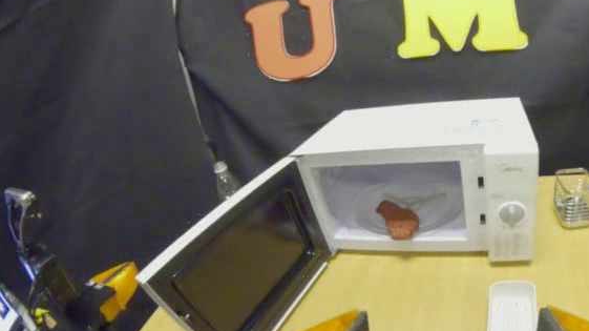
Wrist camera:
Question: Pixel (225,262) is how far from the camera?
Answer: Maybe 20.5 in.

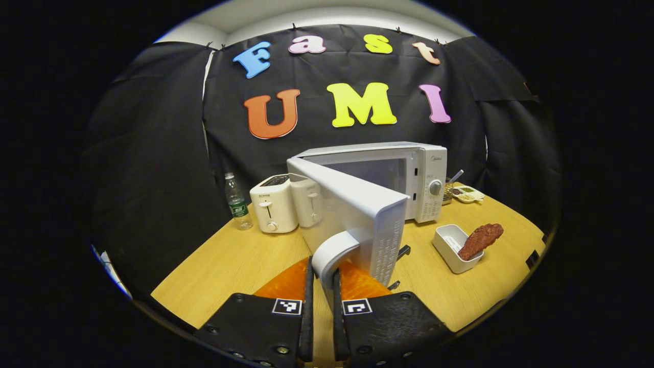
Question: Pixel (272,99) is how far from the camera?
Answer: Maybe 28.0 in.

